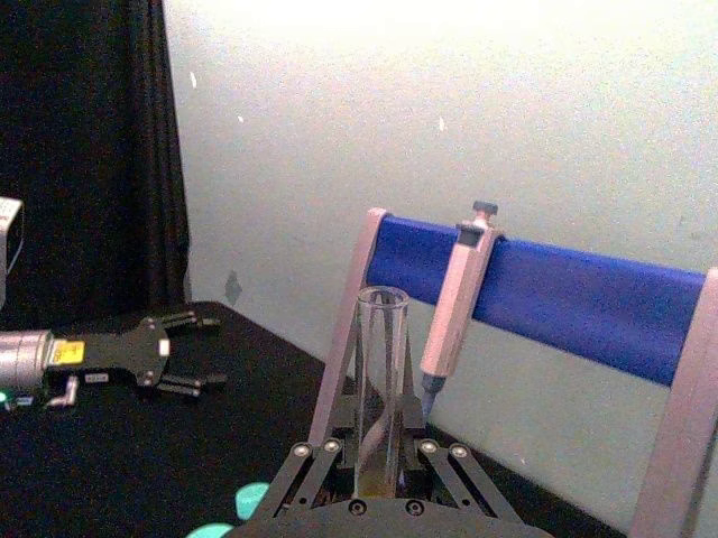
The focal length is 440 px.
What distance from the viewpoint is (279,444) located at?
0.501 meters

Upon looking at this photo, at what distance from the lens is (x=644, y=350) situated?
26.3 centimetres

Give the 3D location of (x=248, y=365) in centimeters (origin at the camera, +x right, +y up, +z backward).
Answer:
(-16.6, -14.9, -67.8)

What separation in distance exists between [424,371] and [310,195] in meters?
0.410

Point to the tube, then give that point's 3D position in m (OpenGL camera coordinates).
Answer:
[380, 371], at (0.007, -0.031, -0.135)

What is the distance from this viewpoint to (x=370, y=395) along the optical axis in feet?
0.451

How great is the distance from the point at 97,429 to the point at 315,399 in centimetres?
26.3

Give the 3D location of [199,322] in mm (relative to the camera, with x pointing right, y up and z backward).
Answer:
(-166, -56, -464)

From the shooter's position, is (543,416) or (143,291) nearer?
(543,416)

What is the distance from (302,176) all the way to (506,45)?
0.355 metres

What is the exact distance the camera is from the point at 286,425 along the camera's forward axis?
53.8cm

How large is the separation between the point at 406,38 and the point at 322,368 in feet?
1.538

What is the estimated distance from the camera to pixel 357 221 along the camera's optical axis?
61.2cm

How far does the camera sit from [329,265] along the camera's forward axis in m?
0.669

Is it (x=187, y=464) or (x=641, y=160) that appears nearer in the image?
(x=641, y=160)

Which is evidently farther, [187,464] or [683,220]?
[187,464]

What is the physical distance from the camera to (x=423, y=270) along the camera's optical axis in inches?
15.27

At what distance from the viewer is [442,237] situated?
37.7 centimetres
